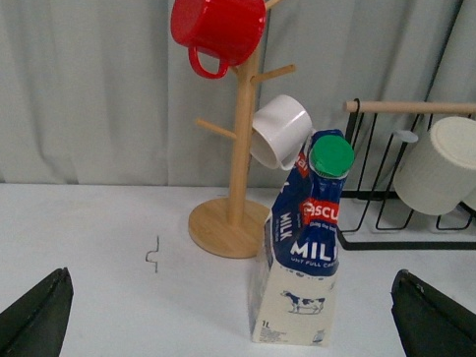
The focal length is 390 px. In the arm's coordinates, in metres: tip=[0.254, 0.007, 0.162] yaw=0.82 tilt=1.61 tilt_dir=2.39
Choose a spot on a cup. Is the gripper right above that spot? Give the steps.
Cup: pixel (218, 19)
Spot straight below the gripper: below the image
Gap right in the image ≈ 0.018 m
Gap up in the image ≈ 0.307 m
Image right, in the arm's axes = (cos(yaw), sin(yaw)) = (cos(0.82), sin(0.82)) = (0.682, 0.731)
Image up, in the arm's axes = (-sin(yaw), cos(yaw)) = (-0.731, 0.682)
Move = gap right * image right + gap up * image up = 0.018 * (0.682, 0.731) + 0.307 * (-0.731, 0.682) = (-0.212, 0.223) m
Goal = tip + move = (0.254, 0.007) + (-0.212, 0.223) = (0.042, 0.230) m
Distance to move = sqrt((-0.212)^2 + 0.223^2) = 0.308 m
Lined up (within 0.02 m)? 0.308 >= 0.02, so no
